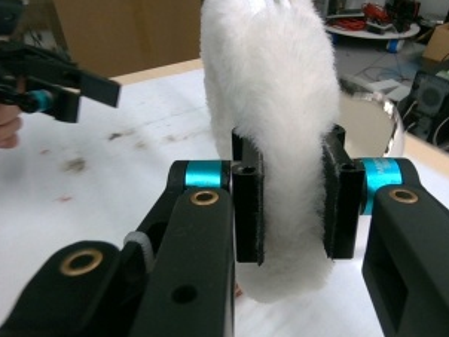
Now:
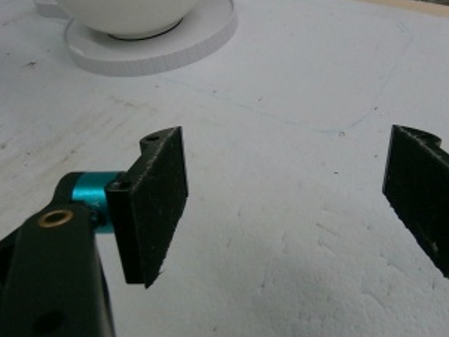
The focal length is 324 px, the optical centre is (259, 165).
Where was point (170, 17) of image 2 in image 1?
hidden
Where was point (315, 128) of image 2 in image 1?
out of view
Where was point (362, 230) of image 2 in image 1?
out of view
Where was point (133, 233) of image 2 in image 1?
on the gripper
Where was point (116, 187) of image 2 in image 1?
on the gripper
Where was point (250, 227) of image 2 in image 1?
out of view
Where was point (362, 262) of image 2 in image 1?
out of view
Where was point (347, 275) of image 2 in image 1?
out of view
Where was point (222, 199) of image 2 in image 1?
out of view
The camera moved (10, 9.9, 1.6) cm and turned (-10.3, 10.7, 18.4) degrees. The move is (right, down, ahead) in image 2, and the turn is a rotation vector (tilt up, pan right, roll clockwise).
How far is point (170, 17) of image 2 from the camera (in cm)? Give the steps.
Same point in image 1: hidden, so can't triangulate
Depth by eye ≈ 27.4 cm
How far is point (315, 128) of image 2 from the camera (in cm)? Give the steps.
Same point in image 1: out of view, so can't triangulate
Depth by eye ≈ 21.7 cm
